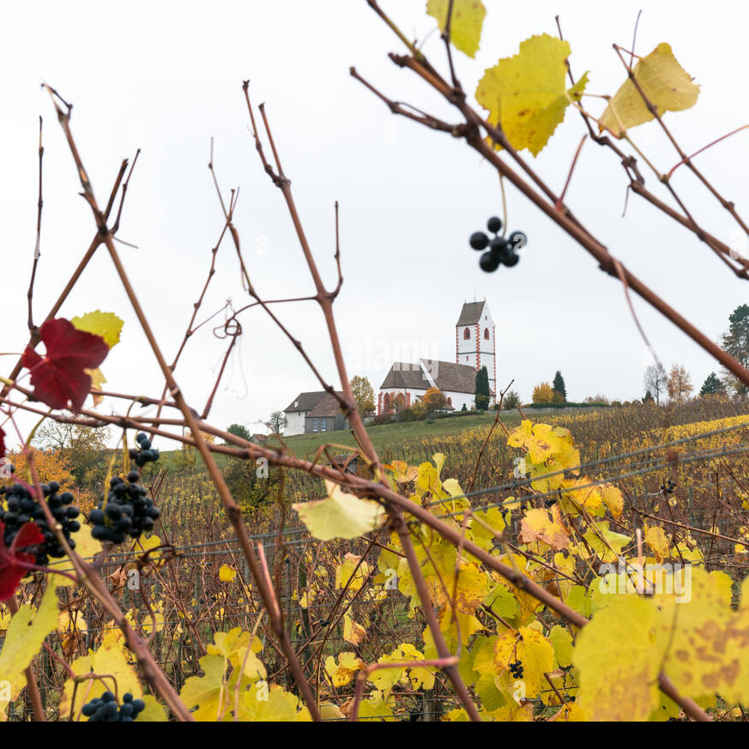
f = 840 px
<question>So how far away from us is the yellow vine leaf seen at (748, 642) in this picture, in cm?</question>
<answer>46.7 centimetres or so.</answer>
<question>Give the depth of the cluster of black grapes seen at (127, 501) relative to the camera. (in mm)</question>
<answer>I'd estimate 693 millimetres.</answer>
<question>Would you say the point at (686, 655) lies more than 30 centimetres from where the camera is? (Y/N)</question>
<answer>Y</answer>
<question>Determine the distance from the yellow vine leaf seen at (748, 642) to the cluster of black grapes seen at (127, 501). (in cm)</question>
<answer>About 47.7 centimetres apart.</answer>
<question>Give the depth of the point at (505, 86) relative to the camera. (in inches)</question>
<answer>It's about 22.9 inches away.</answer>
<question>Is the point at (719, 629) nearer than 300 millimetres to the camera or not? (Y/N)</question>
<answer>N</answer>
